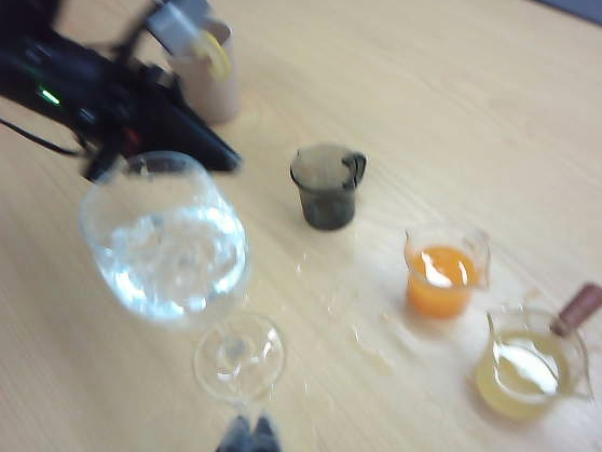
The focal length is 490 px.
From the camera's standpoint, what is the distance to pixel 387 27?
2.117 feet

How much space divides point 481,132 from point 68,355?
44.6 cm

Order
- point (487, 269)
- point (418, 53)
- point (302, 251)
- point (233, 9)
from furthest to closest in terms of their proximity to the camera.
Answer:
point (233, 9) > point (418, 53) > point (302, 251) > point (487, 269)

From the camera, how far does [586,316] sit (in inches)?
13.30

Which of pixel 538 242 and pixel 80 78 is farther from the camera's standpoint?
pixel 538 242

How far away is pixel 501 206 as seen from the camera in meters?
0.454

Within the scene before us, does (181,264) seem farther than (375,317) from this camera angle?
No

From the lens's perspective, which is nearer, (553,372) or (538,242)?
(553,372)

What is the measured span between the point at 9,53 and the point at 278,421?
30.4 cm

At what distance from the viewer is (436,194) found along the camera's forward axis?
0.470 meters

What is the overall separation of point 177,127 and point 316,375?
0.694ft

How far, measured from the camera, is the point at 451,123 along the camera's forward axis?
1.726ft

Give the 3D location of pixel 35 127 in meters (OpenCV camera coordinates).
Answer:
(-0.321, -0.118, 0.597)

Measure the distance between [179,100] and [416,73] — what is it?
32.4 centimetres

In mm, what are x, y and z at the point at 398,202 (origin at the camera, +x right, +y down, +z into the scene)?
(93, -23, 470)

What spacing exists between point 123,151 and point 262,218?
0.175 meters

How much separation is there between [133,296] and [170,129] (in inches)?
5.49

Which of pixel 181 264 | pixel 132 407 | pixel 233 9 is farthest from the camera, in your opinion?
pixel 233 9

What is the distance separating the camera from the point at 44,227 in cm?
50.1

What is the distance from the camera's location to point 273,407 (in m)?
0.366

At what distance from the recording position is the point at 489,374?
338 mm

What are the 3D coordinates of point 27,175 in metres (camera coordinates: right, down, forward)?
(-0.305, -0.056, 0.551)

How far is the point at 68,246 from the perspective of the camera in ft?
1.583
